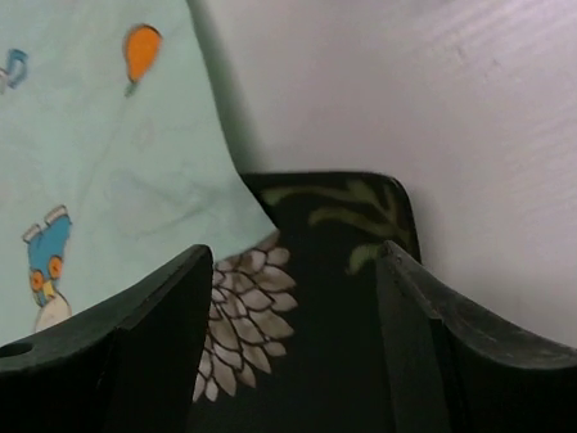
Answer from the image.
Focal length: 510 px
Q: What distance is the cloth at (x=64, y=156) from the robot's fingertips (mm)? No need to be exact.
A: 232 mm
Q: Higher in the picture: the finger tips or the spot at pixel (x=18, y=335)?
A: the finger tips
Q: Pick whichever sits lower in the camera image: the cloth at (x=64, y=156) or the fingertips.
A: the fingertips
